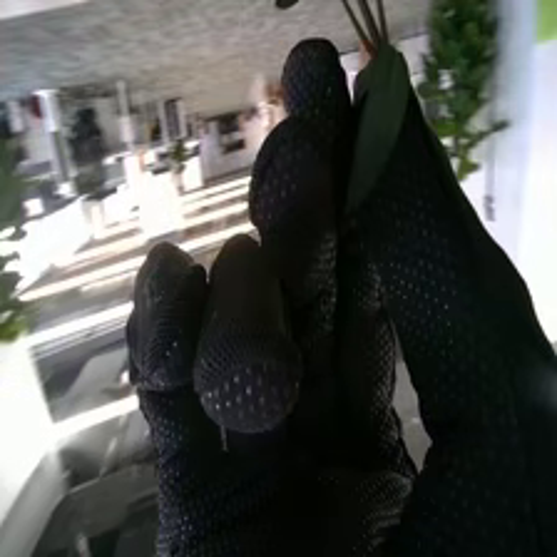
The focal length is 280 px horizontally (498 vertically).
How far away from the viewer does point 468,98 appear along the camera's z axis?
1845mm

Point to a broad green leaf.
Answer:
(379, 130)

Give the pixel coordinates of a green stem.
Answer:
(371,23)
